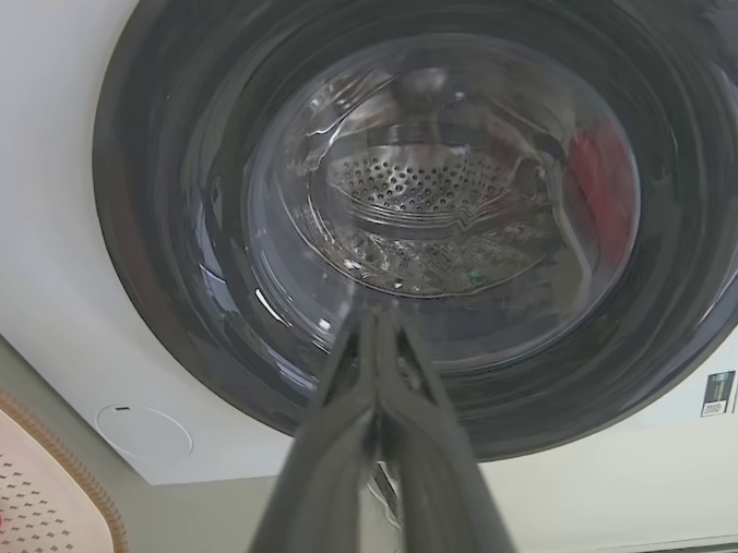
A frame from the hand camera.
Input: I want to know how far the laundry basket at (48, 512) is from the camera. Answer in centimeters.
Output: ~48.4cm
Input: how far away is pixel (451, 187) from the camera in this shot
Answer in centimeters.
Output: ~42.5cm
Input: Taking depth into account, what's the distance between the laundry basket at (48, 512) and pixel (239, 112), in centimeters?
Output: ~40.1cm
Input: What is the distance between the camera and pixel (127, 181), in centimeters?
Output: ~36.9cm
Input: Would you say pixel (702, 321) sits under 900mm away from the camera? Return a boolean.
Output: true
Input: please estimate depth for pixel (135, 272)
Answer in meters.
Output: ~0.421m
